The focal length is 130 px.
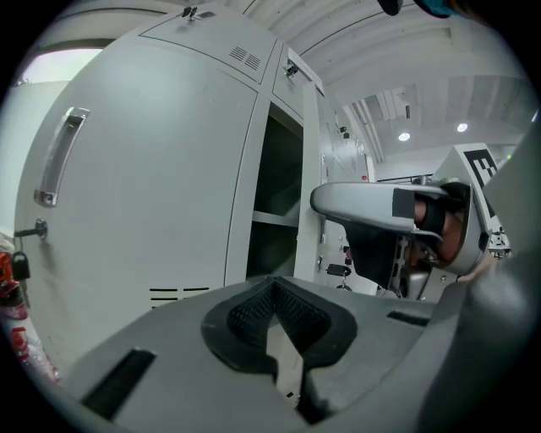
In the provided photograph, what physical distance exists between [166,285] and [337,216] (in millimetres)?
175

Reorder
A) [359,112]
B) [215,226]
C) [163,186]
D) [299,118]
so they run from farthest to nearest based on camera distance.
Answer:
[359,112] → [299,118] → [215,226] → [163,186]

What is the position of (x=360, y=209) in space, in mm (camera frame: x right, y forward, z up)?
(63, 79, 4)

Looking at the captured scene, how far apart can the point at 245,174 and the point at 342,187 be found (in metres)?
0.123

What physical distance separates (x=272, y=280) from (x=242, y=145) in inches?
6.62

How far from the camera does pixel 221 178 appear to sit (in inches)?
5.66

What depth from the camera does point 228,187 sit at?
5.90 inches

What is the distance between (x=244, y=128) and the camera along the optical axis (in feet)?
0.537

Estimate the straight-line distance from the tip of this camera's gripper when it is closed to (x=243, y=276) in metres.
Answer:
0.072

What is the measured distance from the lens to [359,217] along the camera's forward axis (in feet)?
0.263

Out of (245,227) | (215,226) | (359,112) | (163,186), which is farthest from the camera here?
(359,112)

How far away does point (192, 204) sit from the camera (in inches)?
4.84

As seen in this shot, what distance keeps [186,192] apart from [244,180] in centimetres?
7.4

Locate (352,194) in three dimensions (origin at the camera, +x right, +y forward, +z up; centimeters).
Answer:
(5.9, 8.3, 1.5)

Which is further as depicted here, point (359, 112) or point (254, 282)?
point (359, 112)

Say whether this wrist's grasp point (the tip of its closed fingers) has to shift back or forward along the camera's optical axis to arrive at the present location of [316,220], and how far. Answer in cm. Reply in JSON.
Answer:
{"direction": "forward", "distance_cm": 2.6}

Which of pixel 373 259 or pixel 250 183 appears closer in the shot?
pixel 373 259

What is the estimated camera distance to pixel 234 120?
6.02 inches

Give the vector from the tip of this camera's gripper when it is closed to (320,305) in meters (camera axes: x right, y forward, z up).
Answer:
(0.020, -0.048, 0.001)

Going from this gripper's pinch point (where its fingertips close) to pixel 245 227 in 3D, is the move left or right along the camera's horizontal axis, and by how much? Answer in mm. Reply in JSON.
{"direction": "left", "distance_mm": 42}

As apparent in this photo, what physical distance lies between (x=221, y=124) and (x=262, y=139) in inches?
2.60

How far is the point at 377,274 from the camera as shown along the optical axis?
0.343 ft

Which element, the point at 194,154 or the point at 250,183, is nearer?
the point at 194,154

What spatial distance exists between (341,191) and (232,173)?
0.413 feet

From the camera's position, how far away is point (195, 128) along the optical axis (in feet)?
0.395

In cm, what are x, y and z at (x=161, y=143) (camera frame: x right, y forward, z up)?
(-11.5, 9.9, 7.6)

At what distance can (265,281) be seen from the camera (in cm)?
9.7
